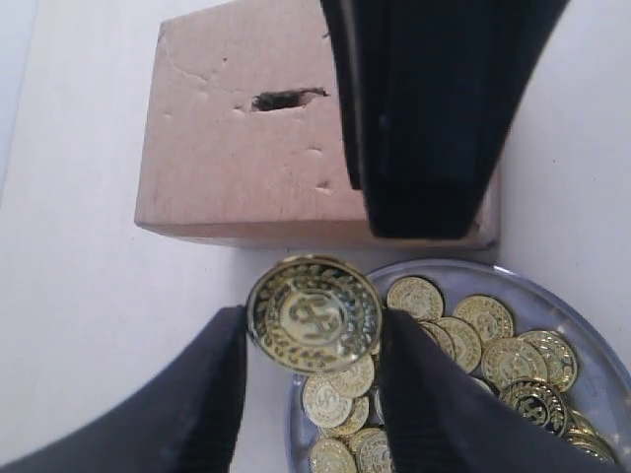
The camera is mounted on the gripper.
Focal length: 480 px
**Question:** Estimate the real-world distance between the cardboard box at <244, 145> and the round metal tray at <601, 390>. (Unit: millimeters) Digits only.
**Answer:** 222

